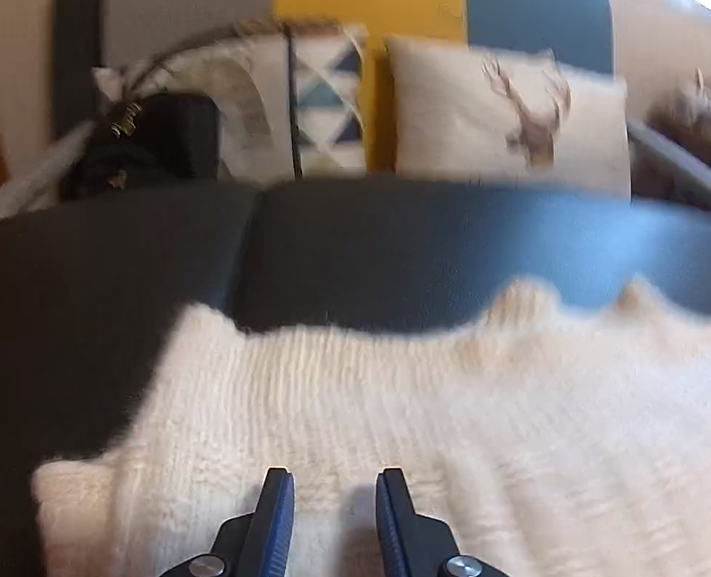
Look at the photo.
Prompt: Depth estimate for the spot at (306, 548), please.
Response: Approx. 0.11 metres.

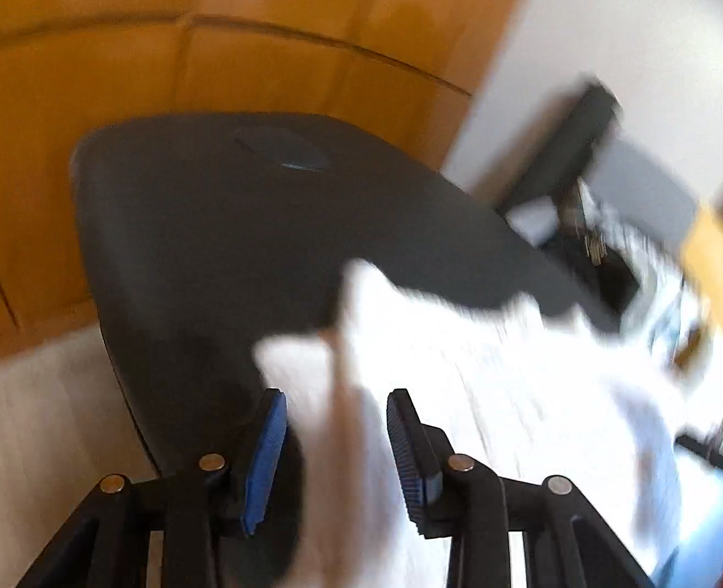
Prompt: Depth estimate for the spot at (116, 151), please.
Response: Approx. 0.30 metres.

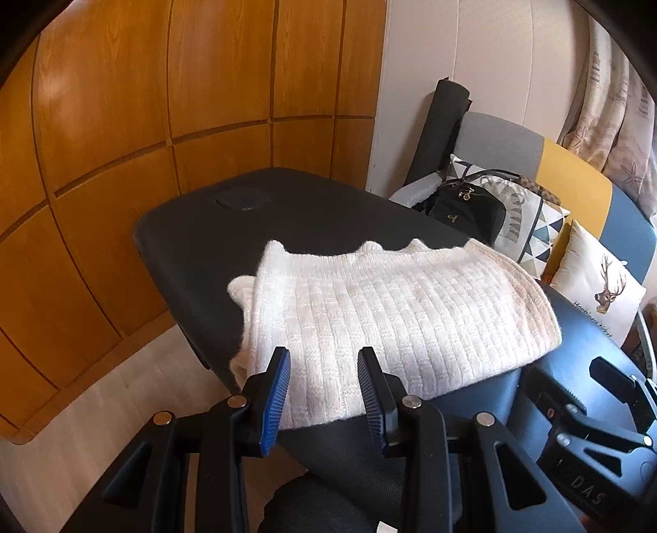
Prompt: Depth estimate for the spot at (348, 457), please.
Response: Approx. 0.20 metres.

